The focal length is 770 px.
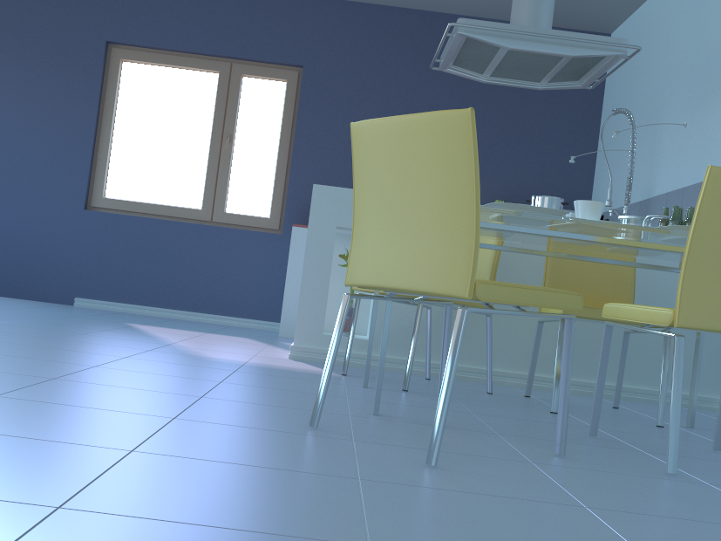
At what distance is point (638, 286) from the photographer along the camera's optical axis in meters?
3.56

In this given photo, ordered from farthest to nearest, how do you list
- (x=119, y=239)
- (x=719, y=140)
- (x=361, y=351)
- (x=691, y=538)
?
1. (x=119, y=239)
2. (x=719, y=140)
3. (x=361, y=351)
4. (x=691, y=538)

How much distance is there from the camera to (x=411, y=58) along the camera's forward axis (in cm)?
578

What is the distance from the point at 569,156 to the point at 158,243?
3.11 metres

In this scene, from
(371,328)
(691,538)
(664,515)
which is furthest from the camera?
(371,328)

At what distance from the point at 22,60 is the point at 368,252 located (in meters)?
4.92

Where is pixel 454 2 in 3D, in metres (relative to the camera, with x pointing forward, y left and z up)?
(5.58, -0.67, 1.92)

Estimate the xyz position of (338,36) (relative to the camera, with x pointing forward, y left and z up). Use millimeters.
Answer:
(5768, 163, 1739)

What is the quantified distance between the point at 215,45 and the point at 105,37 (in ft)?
2.68

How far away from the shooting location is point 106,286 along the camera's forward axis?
5.64 meters

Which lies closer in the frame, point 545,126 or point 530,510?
point 530,510

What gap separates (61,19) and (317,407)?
16.3 ft

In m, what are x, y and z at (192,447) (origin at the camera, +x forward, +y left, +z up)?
(1.39, 0.31, -0.32)

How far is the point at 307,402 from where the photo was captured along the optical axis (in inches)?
84.7

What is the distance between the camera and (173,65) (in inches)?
227

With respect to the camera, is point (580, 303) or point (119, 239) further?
point (119, 239)

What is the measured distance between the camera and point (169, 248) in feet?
18.6

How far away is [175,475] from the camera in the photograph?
117cm

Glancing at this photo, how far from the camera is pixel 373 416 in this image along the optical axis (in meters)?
2.05

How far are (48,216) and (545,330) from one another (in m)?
3.84

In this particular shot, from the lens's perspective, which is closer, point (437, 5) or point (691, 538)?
point (691, 538)

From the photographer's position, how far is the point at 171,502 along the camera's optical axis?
1032mm

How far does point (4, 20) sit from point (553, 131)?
415 cm
